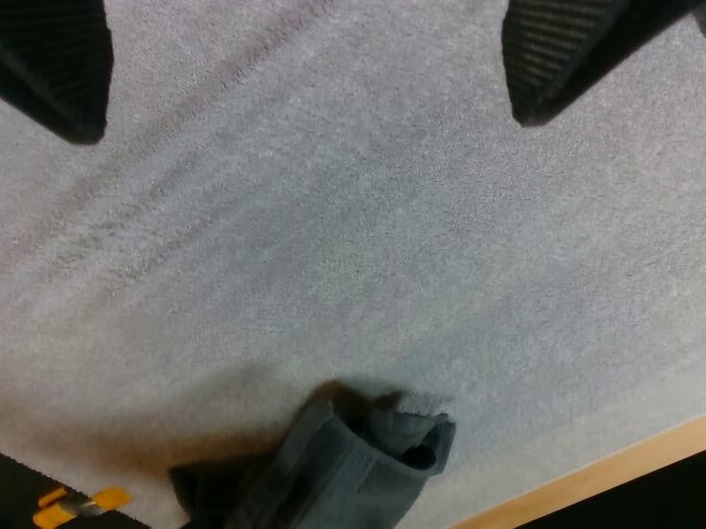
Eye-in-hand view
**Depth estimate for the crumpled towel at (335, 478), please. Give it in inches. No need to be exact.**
21 inches

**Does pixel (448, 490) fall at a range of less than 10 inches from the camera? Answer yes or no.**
no

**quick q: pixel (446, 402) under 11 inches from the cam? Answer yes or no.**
no

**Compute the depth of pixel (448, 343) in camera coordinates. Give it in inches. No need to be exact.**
21 inches

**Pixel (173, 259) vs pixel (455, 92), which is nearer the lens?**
pixel (455, 92)

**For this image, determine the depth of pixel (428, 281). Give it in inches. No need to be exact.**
20 inches

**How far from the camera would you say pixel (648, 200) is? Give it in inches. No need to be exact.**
18 inches

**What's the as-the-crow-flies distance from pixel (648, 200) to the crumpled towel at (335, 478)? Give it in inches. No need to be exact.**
12 inches

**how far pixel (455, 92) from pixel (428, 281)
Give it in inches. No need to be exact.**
6 inches

